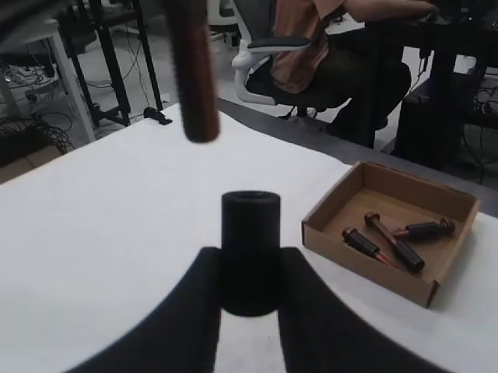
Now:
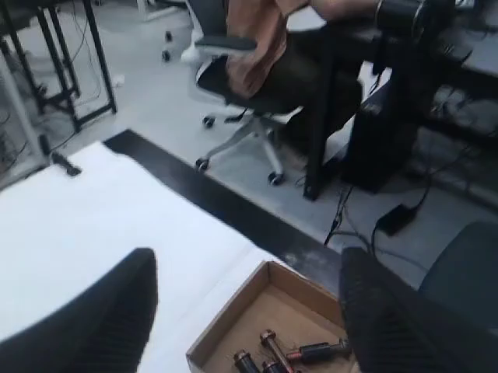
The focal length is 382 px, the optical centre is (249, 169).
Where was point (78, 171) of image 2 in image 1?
[170, 121]
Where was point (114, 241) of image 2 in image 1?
[213, 164]
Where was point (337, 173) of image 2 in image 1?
hidden
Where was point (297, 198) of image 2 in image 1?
hidden
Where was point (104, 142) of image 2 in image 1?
hidden
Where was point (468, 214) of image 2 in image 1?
out of view
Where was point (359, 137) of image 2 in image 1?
[407, 128]
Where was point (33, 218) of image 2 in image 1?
[137, 152]
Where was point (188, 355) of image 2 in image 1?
[305, 222]
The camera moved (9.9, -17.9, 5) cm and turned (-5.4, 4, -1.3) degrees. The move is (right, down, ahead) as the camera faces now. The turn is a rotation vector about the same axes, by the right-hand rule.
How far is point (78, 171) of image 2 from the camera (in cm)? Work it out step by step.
In image 1: (170, 121)
Lens distortion: small
With the camera's turn undone = (170, 121) rotated by (5.4, -4, 1.3) degrees = (142, 81)
Parallax in y = 81 - 171 = -90 px
Pixels from centre = 81 - 169 = -88 px
Depth = (focal length × move down - pixels from centre × move ahead) / parallax = (382 × (-17.9) - (-88) × 5) / (-90) = (-6837.8 - (-440)) / (-90) = -6397.8 / (-90) = 71.1 cm
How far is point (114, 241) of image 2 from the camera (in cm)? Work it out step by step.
In image 1: (213, 164)
Lens distortion: small
With the camera's turn undone = (213, 164) rotated by (5.4, -4, 1.3) degrees = (186, 126)
Parallax in y = 126 - 241 = -115 px
Pixels from centre = 126 - 169 = -43 px
Depth = (focal length × move down - pixels from centre × move ahead) / parallax = (382 × (-17.9) - (-43) × 5) / (-115) = (-6837.8 - (-215)) / (-115) = -6622.8 / (-115) = 57.6 cm
